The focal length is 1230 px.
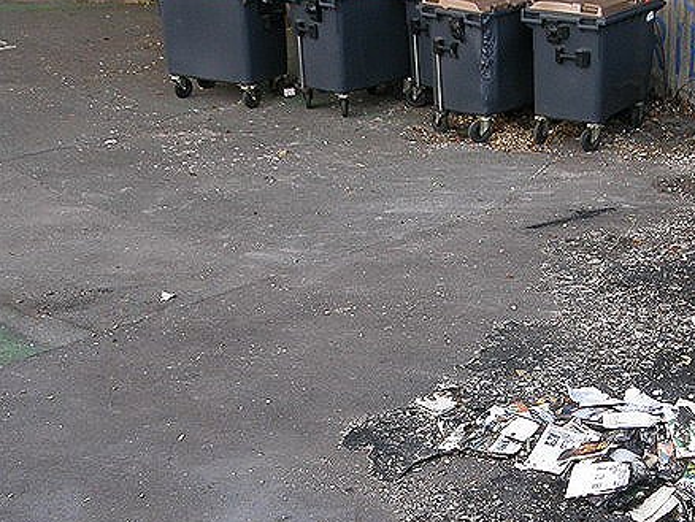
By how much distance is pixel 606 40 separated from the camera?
984cm

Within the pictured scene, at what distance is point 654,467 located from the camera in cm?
537

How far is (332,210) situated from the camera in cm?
922

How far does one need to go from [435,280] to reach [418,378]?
1404mm

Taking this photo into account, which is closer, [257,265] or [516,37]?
[257,265]

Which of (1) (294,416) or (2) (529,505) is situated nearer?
(2) (529,505)

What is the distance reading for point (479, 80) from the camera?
10.4 meters

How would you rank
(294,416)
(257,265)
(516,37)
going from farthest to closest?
(516,37), (257,265), (294,416)

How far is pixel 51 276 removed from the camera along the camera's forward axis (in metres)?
8.26

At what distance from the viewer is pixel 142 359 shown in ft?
22.9

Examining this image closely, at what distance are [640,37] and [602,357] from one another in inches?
182

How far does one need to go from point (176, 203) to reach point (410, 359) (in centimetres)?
336

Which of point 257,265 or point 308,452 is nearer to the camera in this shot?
point 308,452

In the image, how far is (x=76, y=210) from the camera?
9.47 m

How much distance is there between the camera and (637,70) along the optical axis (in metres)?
10.4

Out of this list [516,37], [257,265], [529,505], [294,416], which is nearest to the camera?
[529,505]

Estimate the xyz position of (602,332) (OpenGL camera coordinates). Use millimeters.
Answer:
(1426, -398, -6825)

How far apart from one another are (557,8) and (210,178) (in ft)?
10.1

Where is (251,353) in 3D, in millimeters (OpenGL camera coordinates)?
(-522, -514, -6975)

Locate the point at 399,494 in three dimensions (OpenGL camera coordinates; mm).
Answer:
(227, -1037, -5467)

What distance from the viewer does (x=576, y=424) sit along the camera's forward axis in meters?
5.78

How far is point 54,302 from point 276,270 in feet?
4.45

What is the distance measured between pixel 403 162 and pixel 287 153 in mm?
1032
